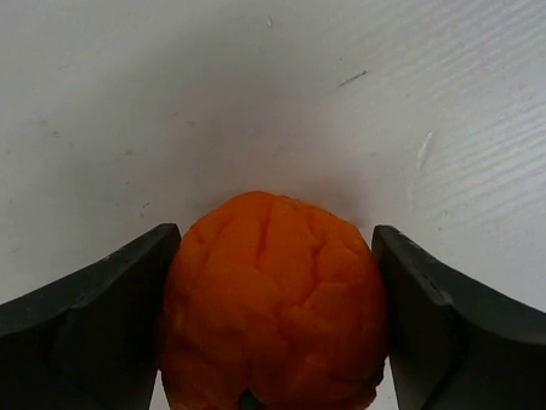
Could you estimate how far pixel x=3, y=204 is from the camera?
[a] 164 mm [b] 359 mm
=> [a] 164 mm
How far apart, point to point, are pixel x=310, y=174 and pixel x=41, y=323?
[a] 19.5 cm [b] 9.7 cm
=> [b] 9.7 cm
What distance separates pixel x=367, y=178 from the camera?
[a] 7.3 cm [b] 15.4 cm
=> [b] 15.4 cm
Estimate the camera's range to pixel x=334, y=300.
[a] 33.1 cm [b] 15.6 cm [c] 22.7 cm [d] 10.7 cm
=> [d] 10.7 cm
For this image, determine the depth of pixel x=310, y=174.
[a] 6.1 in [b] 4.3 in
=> [a] 6.1 in
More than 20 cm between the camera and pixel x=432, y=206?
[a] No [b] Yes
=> [a] No
